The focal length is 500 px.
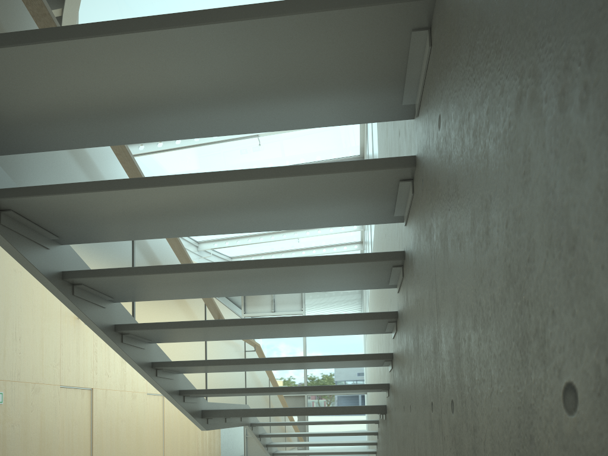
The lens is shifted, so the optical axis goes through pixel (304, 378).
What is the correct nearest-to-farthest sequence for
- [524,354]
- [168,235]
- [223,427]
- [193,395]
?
1. [524,354]
2. [168,235]
3. [193,395]
4. [223,427]

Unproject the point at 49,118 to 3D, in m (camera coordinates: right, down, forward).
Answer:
(-0.79, -0.81, 1.57)

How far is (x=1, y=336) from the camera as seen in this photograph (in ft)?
21.0

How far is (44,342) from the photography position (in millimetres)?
7268

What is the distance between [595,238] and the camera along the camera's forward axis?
426mm

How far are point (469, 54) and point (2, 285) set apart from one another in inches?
275

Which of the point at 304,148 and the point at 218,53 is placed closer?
the point at 218,53

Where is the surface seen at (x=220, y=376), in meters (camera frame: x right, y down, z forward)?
(-0.80, -0.03, 4.86)

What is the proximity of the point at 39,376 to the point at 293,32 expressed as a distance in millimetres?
7000

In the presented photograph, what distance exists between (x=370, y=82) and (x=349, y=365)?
206cm

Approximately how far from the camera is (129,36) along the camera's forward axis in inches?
49.0

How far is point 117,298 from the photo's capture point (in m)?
2.64

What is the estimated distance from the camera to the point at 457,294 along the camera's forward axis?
1.02 metres

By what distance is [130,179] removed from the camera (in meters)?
1.73

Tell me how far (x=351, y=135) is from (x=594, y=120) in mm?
8932

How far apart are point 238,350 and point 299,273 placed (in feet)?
11.3

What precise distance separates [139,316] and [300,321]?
1104mm

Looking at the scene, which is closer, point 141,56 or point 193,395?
point 141,56

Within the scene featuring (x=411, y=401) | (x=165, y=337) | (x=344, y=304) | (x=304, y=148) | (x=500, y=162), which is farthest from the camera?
(x=344, y=304)

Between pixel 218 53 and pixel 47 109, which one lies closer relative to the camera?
pixel 218 53

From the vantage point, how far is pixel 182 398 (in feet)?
12.3

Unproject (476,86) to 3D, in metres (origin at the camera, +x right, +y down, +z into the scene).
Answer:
(0.28, -0.47, 0.81)

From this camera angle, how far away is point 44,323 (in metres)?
7.28
